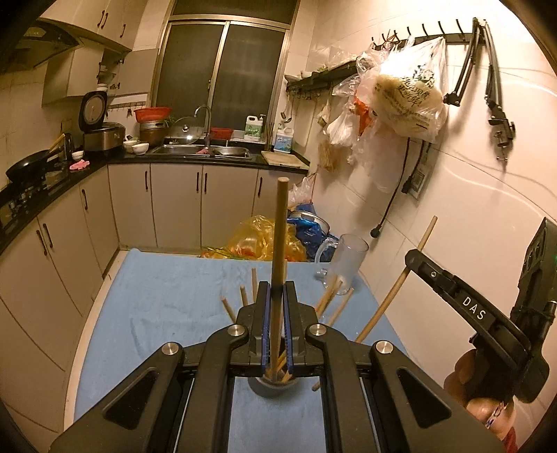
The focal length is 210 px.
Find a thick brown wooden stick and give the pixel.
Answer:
(280, 223)

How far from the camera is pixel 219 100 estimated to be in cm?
158.3

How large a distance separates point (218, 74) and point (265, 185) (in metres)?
1.14

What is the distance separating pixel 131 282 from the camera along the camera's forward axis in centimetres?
42.6

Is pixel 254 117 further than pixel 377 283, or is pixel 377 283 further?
pixel 254 117

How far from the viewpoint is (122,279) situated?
42.3 cm

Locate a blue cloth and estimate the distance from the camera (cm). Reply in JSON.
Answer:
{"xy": [167, 296], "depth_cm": 42.8}

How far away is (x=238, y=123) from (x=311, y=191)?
100.5cm

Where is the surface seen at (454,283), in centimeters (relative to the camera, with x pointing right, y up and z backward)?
(12.5, -3.6, -10.9)

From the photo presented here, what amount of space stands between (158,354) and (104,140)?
61.43 inches

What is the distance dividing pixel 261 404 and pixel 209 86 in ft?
6.72

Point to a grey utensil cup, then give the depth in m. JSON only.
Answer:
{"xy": [273, 385], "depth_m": 0.250}

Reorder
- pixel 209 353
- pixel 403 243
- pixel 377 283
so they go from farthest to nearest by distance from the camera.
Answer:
pixel 377 283 > pixel 403 243 > pixel 209 353

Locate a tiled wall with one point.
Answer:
(469, 194)

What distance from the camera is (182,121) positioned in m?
1.57

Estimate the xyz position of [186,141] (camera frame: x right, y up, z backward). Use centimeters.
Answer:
(-78.6, 78.4, -162.8)

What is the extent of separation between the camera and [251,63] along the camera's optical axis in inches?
57.05

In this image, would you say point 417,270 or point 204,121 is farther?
point 204,121

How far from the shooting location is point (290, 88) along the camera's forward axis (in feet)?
4.90

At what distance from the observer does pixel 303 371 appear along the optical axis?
66mm

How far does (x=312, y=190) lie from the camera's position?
1321mm

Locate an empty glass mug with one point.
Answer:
(348, 261)
